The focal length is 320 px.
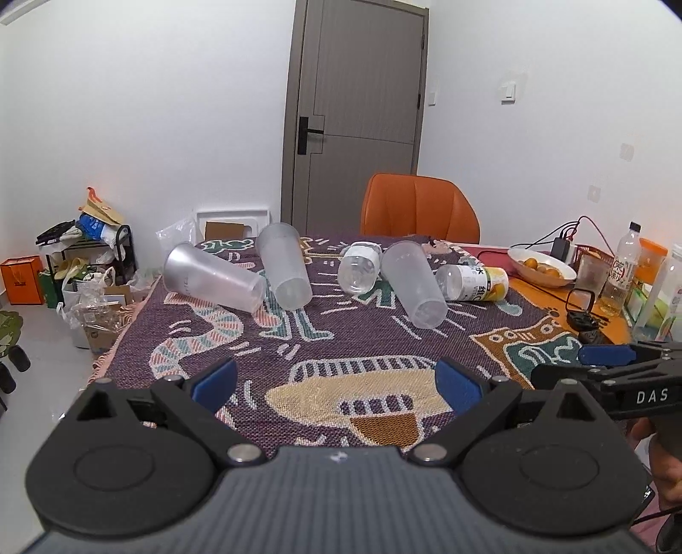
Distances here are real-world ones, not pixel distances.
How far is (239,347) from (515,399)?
342 mm

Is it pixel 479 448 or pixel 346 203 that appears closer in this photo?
pixel 479 448

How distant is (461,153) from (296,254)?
1.386 metres

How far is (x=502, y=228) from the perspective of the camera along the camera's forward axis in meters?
1.269

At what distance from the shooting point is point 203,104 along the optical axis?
4.951ft

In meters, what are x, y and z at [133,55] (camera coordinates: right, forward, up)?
(-1.232, 1.212, 1.378)

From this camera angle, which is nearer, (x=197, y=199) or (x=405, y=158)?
(x=197, y=199)

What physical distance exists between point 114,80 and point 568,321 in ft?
7.686

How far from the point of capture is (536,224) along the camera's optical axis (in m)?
1.068

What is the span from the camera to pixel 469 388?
0.346 ft

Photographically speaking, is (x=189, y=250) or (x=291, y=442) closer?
(x=291, y=442)

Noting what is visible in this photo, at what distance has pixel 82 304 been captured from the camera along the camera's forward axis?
1.023m

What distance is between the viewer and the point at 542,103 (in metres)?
0.907

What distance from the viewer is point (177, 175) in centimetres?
165.1

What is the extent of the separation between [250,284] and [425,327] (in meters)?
0.255

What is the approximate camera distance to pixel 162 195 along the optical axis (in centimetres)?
167.1

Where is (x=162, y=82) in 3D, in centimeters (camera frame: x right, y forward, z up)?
(-103.8, 136.7, 119.1)

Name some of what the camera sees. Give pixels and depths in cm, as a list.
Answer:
- labelled bottle [477,284]: 50.0 cm
- small bottle [359,266]: 50.7 cm
- patterned cloth [362,341]: 41.1 cm
- orange chair [419,209]: 111.4 cm
